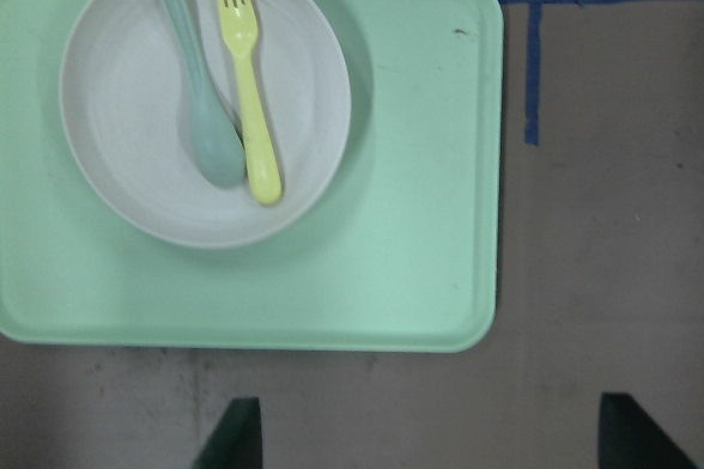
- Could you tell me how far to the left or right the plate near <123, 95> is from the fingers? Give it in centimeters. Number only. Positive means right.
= -20.0
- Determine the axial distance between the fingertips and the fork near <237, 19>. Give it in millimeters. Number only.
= 237
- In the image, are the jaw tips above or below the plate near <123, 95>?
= Below.
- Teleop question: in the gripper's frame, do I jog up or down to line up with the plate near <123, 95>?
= up
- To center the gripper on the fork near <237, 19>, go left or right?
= left
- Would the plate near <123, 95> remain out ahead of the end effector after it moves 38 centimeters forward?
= No.
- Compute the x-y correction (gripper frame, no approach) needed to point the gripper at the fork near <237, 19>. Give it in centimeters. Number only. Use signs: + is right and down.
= (-11.5, -16.4)
